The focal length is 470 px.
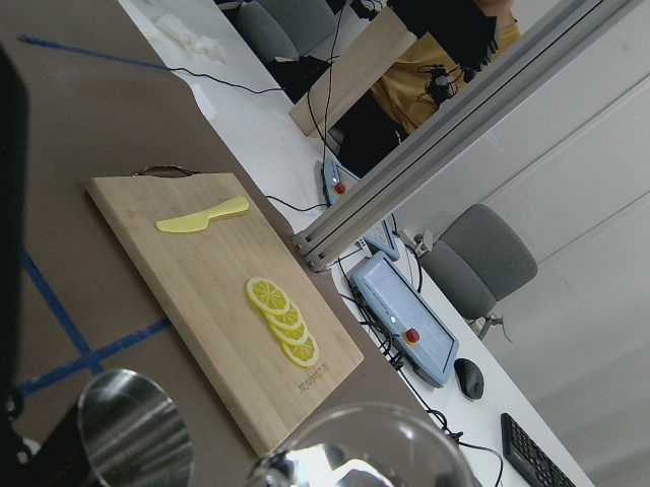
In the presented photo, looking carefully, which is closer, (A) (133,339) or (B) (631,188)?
(A) (133,339)

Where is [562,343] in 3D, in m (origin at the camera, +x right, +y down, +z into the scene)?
(1.210, 0.522, 2.408)

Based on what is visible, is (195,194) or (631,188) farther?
(631,188)

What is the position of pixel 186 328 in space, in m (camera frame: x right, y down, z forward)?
(-0.136, 0.084, 0.457)

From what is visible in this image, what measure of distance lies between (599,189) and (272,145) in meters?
1.769

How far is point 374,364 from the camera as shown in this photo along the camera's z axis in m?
0.676

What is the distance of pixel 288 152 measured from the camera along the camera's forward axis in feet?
3.933

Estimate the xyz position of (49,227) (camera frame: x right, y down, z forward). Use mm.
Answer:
(-256, -13, 433)

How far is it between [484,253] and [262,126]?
1.329 m

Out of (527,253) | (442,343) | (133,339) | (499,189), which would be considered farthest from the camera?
(499,189)

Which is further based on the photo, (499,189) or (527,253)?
(499,189)

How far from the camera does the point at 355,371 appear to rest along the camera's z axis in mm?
633

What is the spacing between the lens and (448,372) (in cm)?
99.0

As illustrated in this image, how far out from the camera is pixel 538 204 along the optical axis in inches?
91.60

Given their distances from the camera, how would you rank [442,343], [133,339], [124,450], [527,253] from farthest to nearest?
[527,253], [442,343], [133,339], [124,450]

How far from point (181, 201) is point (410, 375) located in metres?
0.596

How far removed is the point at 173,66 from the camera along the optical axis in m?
1.034

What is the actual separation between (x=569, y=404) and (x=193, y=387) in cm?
255.2

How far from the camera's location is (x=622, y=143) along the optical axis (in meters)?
2.137

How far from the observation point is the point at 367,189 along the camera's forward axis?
647mm

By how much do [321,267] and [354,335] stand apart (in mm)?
111

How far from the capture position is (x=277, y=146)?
1169mm

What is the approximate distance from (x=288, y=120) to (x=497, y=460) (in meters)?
0.997
